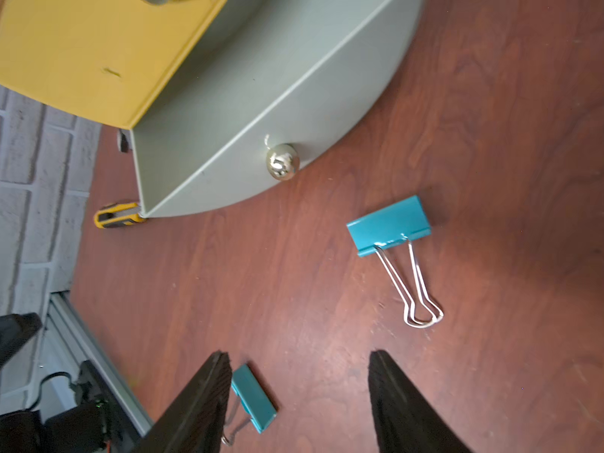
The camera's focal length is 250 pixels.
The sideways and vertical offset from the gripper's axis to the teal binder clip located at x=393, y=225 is 6.1 centimetres right and 0.9 centimetres up.
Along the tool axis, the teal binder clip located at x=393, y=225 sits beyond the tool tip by 9.2 centimetres.
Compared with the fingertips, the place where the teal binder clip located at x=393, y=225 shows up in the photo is higher.
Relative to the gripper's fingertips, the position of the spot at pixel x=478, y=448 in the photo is lower.
